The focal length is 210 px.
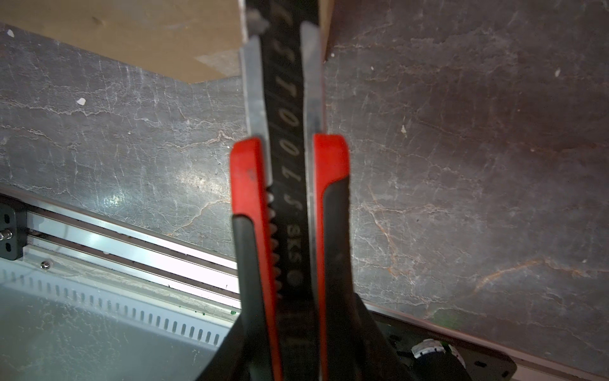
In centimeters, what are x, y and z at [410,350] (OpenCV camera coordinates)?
(11.9, 16.8, 23.2)

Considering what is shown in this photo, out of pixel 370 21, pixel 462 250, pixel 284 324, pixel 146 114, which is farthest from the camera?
pixel 462 250

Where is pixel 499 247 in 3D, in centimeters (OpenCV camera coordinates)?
(21.8, 6.5, 23.5)

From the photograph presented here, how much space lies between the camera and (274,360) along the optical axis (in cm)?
6.1

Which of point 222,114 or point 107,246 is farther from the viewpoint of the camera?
point 107,246

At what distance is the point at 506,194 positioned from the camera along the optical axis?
0.724ft

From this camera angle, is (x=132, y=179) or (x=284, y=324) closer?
(x=284, y=324)

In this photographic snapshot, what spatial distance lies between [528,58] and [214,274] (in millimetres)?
377

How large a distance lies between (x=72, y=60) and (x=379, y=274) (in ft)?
1.25

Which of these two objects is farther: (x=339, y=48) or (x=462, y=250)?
(x=462, y=250)

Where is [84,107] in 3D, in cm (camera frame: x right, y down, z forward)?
(-22.0, -7.4, 21.8)

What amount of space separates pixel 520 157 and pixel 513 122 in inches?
1.36

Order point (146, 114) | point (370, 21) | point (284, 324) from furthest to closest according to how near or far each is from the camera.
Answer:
1. point (146, 114)
2. point (370, 21)
3. point (284, 324)

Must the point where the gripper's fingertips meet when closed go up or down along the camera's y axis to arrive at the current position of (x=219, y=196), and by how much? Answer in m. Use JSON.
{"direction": "up", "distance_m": 0.039}

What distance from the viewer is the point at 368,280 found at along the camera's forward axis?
0.826 feet

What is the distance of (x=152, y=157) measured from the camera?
0.746 feet

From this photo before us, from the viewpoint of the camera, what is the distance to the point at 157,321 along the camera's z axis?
0.28 meters

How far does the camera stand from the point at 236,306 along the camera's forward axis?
26.7 centimetres

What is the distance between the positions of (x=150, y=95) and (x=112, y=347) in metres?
0.32

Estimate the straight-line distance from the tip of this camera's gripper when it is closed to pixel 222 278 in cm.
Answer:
19.7

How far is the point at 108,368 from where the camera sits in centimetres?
29.6

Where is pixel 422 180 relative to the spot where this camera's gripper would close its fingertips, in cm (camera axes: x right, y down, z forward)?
(12.7, -5.4, 12.7)

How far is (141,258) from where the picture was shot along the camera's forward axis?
0.845 feet

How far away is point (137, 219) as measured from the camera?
9.65 inches

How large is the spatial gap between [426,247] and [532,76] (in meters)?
0.18

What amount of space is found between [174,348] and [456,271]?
36.6 cm

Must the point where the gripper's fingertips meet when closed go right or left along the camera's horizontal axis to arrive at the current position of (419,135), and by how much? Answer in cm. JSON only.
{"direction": "right", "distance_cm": 11.8}
